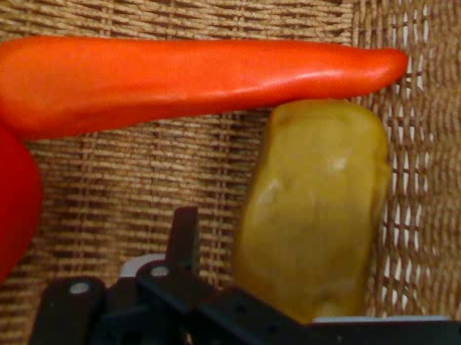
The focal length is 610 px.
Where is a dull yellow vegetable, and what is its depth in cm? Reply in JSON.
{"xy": [322, 176], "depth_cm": 22.3}
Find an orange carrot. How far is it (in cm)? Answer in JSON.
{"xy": [48, 85], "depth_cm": 23.3}
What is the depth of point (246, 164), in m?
0.272
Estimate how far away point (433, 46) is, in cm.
25.4
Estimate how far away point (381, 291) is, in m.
0.256
